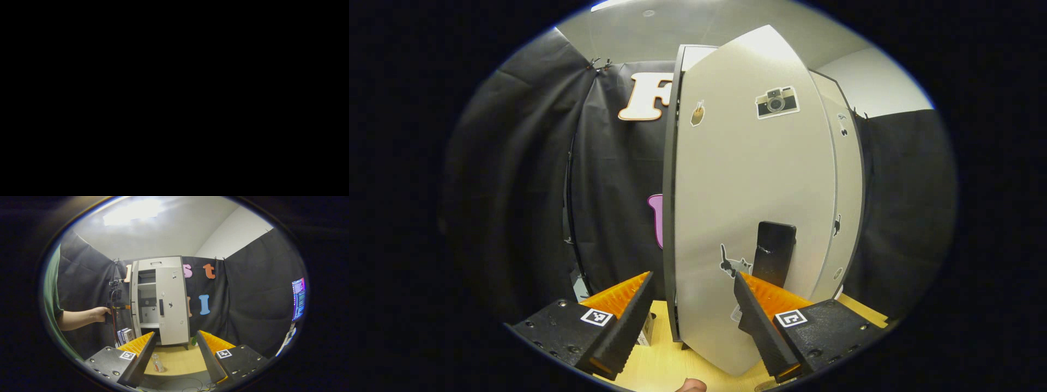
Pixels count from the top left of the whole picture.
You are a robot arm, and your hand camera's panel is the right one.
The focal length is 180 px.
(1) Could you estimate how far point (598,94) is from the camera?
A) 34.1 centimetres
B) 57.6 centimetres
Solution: B
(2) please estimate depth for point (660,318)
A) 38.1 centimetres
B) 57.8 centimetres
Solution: B
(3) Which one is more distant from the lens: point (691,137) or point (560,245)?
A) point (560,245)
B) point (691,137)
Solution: A
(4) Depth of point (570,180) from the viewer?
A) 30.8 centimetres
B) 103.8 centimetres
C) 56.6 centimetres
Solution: C
